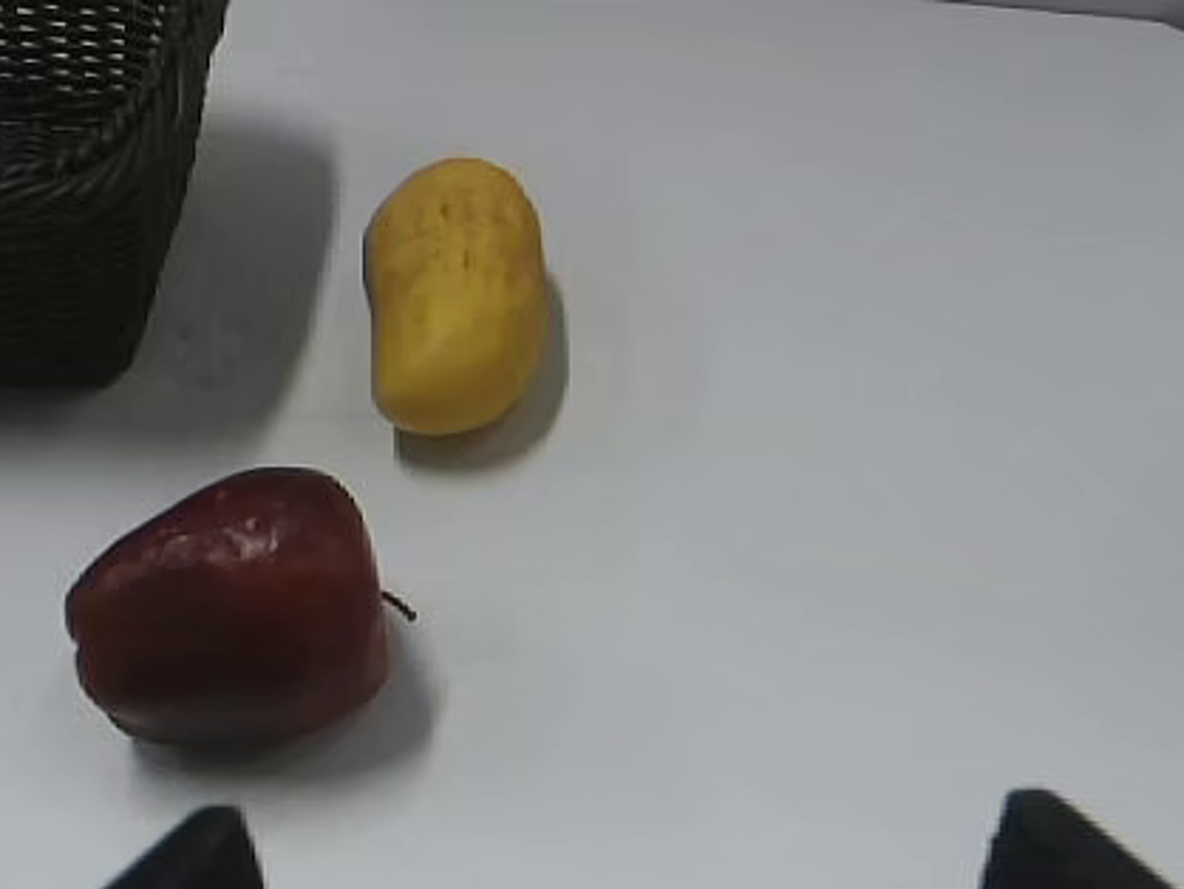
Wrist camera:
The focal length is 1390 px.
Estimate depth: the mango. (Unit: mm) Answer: 445 millimeters
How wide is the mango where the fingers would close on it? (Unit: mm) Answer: 62 millimeters
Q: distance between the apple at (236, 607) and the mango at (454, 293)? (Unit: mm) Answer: 147 millimeters
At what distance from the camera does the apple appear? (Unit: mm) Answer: 348 millimeters
